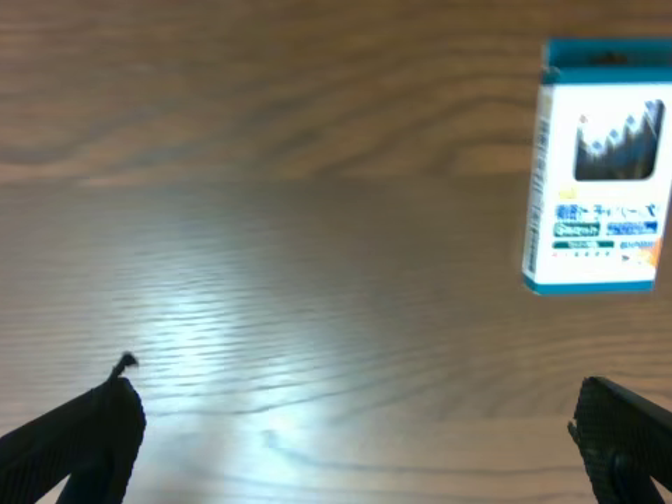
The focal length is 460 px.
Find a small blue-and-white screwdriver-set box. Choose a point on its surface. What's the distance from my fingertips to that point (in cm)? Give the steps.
Where the fingertips would meet: at (353, 416), depth ≈ 9.5 cm
Small blue-and-white screwdriver-set box: at (615, 91), depth ≈ 24.5 cm
Forward = object depth - fingertip depth = 24.5 - 9.5 = 15.0 cm
Right of the fingertips ≈ 14.2 cm
Down from the fingertips ≈ -12.1 cm
Distance = √(forward² + right² + down²) = √(15.0² + 14.2² + (-12.1)²) = 23.9 cm
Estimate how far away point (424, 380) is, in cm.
31.8
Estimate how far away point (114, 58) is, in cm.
25.0
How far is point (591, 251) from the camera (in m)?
0.270
